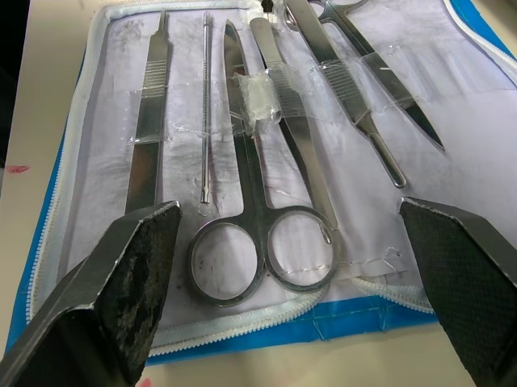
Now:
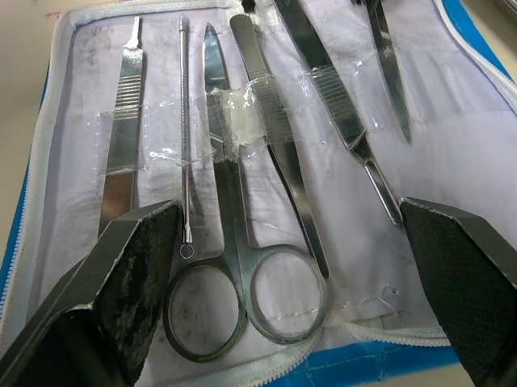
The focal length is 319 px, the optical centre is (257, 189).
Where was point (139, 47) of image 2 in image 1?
[165, 37]
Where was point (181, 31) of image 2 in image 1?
[205, 25]
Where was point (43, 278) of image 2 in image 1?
[74, 229]
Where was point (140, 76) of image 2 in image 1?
[165, 61]
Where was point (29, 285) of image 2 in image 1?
[62, 233]
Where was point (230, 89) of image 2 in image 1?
[249, 75]
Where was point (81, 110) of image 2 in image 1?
[113, 89]
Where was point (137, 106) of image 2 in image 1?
[163, 86]
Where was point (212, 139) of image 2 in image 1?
[231, 116]
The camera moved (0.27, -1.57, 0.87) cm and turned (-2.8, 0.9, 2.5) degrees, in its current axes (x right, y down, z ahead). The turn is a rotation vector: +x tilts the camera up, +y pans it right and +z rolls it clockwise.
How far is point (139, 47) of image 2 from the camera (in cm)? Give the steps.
In image 1: (165, 37)
Lens distortion: small
Without the rotation = (165, 37) rotated by (2.8, -0.9, -2.5) degrees = (150, 21)
Parallax in y = 21 - 47 = -26 px
Pixels from centre = 21 - 189 = -168 px
Depth = (focal length · move down - pixels from centre · move ahead) / parallax = (319 · (-1.57) - (-168) · 0.87) / (-26) = (-500.83 - (-146.16)) / (-26) = -354.67 / (-26) = 13.6 cm
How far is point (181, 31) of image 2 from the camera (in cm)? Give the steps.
In image 1: (205, 25)
Lens distortion: small
Without the rotation = (205, 25) rotated by (2.8, -0.9, -2.5) degrees = (191, 7)
Parallax in y = 7 - 31 = -24 px
Pixels from centre = 7 - 189 = -182 px
Depth = (focal length · move down - pixels from centre · move ahead) / parallax = (319 · (-1.57) - (-182) · 0.87) / (-24) = (-500.83 - (-158.34)) / (-24) = -342.49 / (-24) = 14.3 cm
